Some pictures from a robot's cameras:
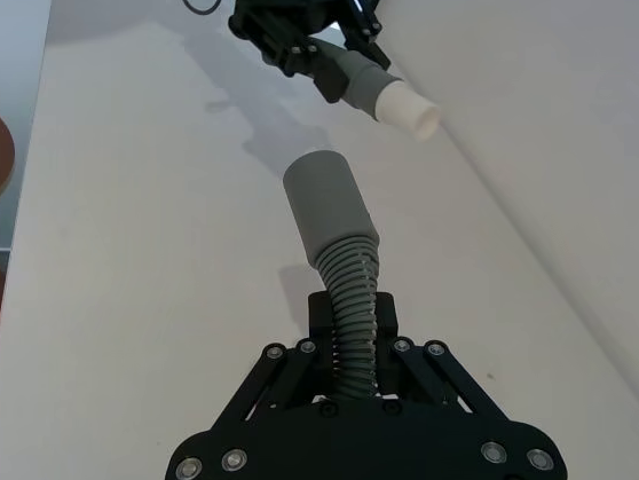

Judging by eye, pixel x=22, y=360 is 9.9 inches from the camera.
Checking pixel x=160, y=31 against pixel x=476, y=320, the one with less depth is pixel x=476, y=320.
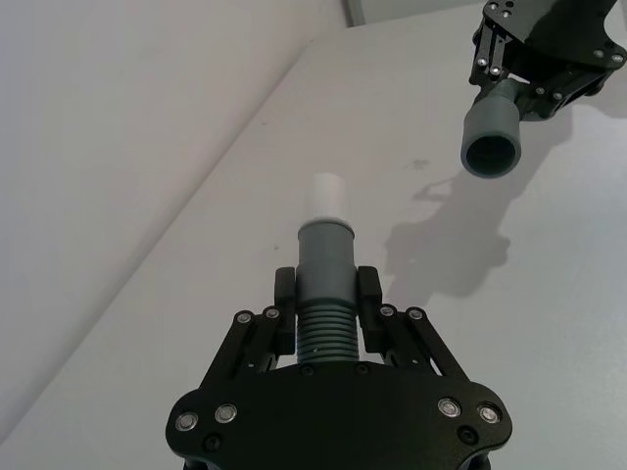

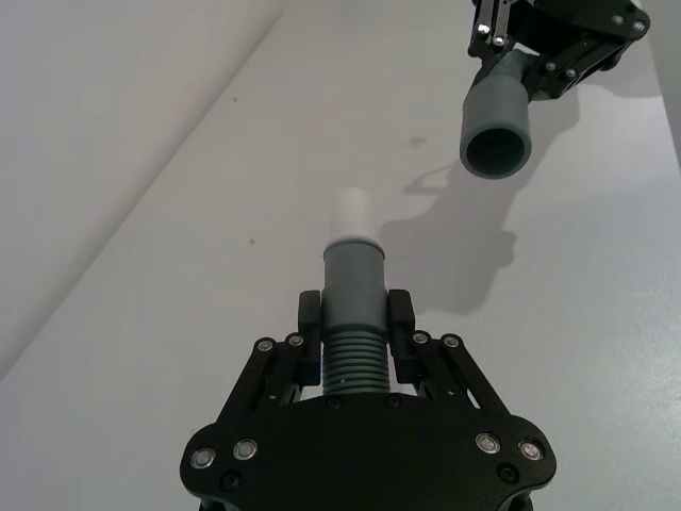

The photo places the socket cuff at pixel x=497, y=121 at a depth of 6.8 inches.
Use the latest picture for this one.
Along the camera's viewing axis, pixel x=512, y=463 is 3.8 inches out.
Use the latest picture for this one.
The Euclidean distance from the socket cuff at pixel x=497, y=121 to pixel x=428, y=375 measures 4.3 inches.
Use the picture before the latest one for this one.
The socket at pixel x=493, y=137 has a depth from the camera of 8.4 inches.
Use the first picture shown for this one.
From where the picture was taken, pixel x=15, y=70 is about 37.7 inches away.
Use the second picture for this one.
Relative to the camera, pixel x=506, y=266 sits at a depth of 12.7 inches.
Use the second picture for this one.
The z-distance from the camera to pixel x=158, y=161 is 21.1 inches.
